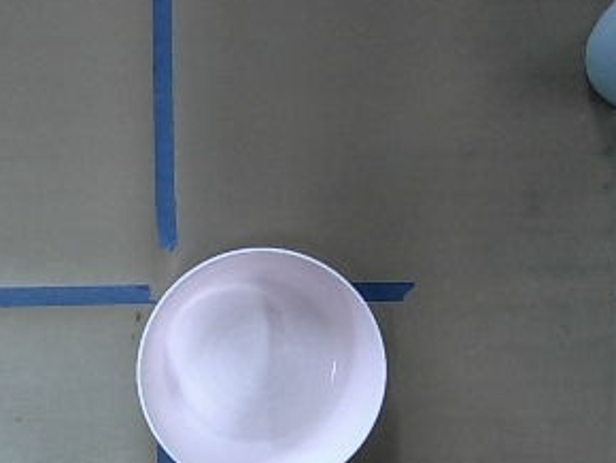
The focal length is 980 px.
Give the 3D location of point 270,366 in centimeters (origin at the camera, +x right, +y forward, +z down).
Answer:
(-1.9, 50.8, 7.0)

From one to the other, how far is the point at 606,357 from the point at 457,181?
4.81 inches

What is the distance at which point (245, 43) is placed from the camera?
0.508 metres

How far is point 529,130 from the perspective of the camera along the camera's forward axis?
529mm

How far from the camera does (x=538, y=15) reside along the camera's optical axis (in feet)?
1.734

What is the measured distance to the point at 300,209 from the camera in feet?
1.685

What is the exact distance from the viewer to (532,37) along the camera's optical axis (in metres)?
0.528

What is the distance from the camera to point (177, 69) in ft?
1.654

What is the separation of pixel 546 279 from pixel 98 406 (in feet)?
0.799

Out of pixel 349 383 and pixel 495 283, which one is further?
pixel 495 283

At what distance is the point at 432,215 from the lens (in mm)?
523

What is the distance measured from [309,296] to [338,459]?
0.268 ft

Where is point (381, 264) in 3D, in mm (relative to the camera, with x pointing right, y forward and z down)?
(38, 519, 17)

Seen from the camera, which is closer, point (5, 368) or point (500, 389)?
point (5, 368)

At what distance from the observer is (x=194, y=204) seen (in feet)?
1.660

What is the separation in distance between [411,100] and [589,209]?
0.109 meters

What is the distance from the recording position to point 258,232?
1.675ft

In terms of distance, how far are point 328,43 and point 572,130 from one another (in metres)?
0.135

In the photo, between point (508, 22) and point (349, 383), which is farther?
point (508, 22)

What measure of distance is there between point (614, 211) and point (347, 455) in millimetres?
193

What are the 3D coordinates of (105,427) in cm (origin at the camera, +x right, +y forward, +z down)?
(-10.5, 50.1, 10.3)
